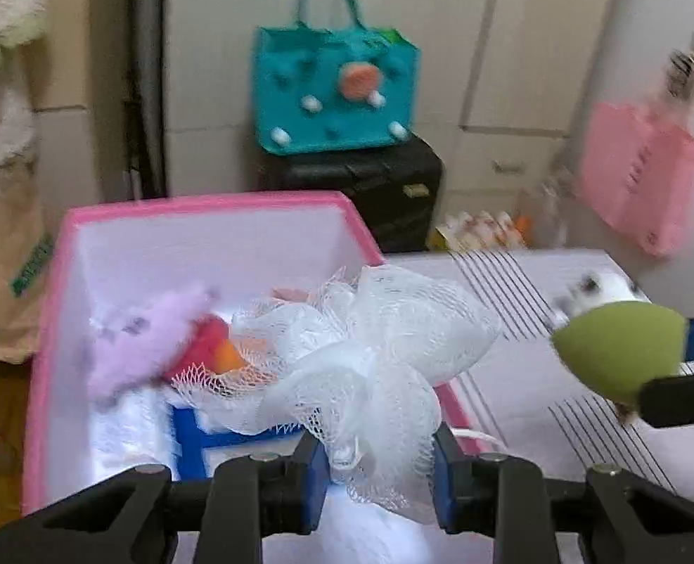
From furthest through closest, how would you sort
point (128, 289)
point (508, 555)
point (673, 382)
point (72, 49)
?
point (72, 49), point (128, 289), point (673, 382), point (508, 555)

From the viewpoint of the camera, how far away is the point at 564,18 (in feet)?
3.580

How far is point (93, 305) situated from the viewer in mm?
378

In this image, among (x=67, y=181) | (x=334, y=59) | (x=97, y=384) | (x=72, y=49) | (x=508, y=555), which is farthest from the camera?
(x=67, y=181)

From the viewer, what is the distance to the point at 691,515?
69 millimetres

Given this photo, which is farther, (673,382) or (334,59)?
(334,59)

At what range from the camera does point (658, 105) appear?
968mm

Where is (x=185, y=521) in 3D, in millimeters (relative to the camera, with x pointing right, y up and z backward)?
(-32, -46, -92)

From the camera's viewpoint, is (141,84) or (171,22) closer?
(171,22)

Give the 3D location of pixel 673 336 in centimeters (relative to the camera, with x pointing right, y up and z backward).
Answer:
(12.3, -1.9, -17.0)

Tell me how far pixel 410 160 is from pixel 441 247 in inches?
17.45

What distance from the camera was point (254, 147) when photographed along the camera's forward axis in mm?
1112

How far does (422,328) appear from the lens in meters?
0.159

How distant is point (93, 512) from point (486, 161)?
1356 millimetres

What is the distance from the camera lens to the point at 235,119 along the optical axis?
41.55 inches

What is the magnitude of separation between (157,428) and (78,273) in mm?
124

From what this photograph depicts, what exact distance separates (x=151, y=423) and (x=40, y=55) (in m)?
1.004

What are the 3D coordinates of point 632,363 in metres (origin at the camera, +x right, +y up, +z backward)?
(0.104, -0.029, -0.170)

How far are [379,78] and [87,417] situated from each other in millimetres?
770

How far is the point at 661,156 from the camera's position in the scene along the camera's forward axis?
0.939m

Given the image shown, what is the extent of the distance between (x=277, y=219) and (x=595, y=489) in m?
0.325

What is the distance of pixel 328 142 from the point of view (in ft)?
3.177

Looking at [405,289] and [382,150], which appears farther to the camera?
[382,150]
